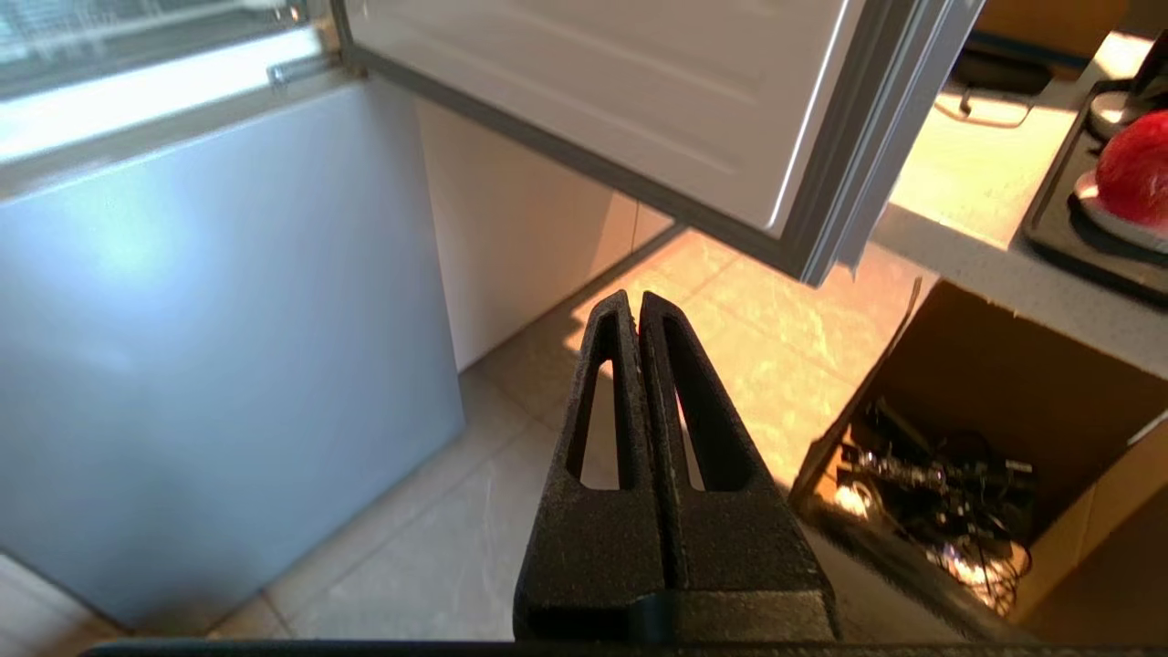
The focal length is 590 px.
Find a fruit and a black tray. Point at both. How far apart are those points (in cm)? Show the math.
Fruit: pixel (1133, 161), depth ~ 40.9 cm
Black tray: pixel (1072, 243), depth ~ 41.3 cm
Difference across the image ~ 6.9 cm
Depth difference = 41.3 - 40.9 = 0.4 cm
Distance = sqrt(difference across the image**2 + depth difference**2) = sqrt(6.9**2 + 0.4**2) = 6.9 cm
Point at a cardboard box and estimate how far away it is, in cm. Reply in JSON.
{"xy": [975, 372], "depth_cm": 107.6}
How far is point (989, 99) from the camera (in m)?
0.580
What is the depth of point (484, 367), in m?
1.349
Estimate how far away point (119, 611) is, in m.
0.794
